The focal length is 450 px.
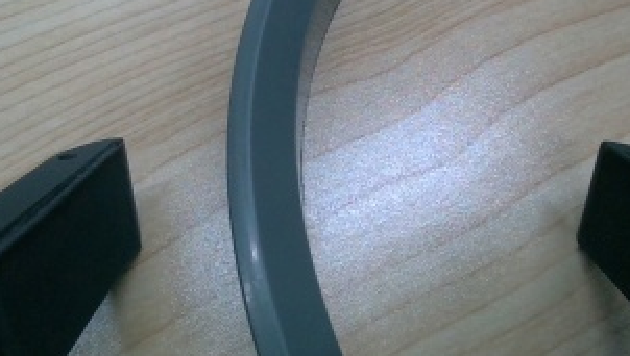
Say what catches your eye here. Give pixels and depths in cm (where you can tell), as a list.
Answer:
- bench (516,123): 10.6 cm
- ring (268,227)

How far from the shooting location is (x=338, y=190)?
10.1cm

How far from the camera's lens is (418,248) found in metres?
0.096

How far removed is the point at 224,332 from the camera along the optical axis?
90 mm

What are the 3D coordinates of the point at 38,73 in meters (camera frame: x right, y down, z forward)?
(-0.068, -0.026, 0.113)

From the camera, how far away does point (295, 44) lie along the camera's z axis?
0.093m

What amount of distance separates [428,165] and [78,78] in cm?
8.7

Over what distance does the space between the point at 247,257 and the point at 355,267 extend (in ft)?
0.095

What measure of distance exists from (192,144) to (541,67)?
8.8 centimetres

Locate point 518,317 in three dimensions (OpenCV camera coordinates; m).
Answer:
(0.041, 0.028, 0.091)

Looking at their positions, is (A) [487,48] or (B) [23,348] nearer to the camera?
(B) [23,348]

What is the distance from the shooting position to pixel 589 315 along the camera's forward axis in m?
0.090

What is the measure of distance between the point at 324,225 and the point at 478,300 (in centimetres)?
3.5

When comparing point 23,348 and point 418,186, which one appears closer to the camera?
point 23,348

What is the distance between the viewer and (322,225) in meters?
0.098

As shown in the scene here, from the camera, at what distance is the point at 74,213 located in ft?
0.226

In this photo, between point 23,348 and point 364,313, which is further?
point 364,313

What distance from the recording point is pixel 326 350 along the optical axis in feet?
0.238
